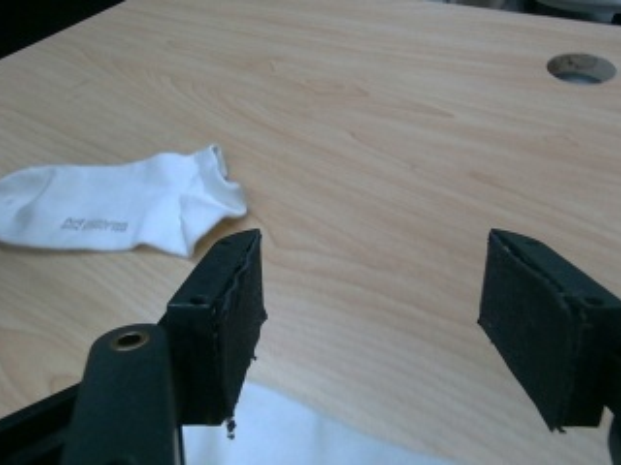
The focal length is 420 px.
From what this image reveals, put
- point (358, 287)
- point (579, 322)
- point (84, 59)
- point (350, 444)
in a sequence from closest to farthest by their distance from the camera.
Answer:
point (579, 322), point (350, 444), point (358, 287), point (84, 59)

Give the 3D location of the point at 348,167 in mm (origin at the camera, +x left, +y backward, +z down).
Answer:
(-25, -277, -43)

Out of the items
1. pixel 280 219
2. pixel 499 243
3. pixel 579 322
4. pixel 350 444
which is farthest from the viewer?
pixel 280 219

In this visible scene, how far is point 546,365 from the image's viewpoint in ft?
0.24

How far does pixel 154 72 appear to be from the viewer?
0.41 m

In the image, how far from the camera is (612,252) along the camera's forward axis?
203mm

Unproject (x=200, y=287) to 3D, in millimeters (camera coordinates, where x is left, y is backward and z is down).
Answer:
(19, -76, 10)

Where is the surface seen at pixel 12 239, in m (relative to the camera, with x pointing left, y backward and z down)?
(0.183, -0.271, 0.004)

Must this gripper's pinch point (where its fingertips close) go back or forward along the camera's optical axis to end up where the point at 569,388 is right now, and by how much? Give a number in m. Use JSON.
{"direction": "back", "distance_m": 0.044}

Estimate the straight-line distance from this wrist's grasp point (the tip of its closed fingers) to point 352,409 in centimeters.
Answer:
9.2

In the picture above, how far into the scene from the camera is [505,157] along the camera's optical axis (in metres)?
0.26

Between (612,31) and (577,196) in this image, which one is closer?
(577,196)

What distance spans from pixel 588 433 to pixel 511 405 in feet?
0.09

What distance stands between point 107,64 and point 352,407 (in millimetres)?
425

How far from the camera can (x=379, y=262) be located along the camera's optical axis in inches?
8.76

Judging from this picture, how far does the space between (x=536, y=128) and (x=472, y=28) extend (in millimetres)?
165

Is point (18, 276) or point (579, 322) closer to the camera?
point (579, 322)

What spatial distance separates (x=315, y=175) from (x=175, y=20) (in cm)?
34.4

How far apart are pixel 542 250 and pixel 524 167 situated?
194mm

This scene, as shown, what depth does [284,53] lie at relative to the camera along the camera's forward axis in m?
0.40

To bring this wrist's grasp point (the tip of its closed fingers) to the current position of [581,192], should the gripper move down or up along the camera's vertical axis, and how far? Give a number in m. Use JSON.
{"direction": "up", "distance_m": 0.029}

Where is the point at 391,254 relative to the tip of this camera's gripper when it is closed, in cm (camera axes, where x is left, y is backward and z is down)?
(-2.8, -11.3, 0.6)

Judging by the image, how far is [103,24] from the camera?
0.52 m

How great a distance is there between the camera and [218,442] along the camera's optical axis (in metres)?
0.17

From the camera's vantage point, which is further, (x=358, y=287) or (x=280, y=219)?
(x=280, y=219)

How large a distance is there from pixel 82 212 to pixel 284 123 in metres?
0.15

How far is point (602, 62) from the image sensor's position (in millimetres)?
317
